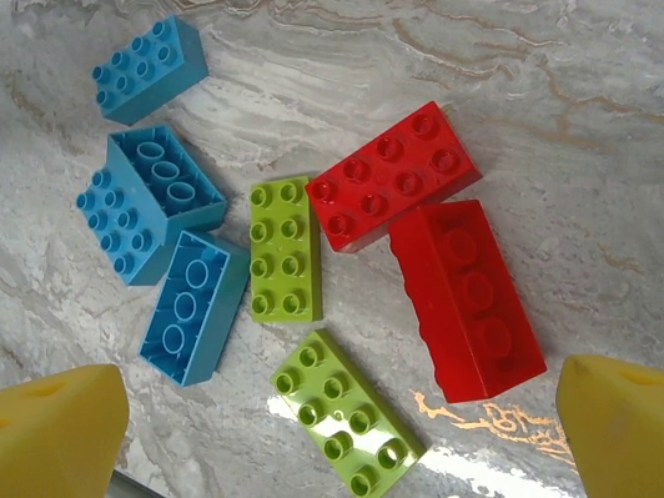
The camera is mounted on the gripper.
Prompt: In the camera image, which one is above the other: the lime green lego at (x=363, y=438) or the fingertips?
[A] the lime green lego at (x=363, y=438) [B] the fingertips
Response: B

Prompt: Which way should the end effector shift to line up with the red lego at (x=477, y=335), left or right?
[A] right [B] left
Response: A

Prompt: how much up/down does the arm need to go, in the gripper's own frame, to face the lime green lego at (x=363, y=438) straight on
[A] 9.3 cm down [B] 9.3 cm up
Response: A

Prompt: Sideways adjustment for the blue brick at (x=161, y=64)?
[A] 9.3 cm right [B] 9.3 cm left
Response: B

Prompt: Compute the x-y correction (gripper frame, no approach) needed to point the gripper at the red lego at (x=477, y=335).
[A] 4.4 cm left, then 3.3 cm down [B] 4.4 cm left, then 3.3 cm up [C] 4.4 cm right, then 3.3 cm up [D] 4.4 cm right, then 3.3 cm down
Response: D

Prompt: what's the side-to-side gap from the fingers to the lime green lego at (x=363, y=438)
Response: 1.0 cm right

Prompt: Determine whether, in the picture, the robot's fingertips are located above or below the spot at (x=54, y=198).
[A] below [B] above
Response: A

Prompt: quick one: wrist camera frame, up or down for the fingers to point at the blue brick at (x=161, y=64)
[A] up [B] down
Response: A

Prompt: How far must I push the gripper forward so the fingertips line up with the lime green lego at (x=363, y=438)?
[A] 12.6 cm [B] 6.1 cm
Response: B

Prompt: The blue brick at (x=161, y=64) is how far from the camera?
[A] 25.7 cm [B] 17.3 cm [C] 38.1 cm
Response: A

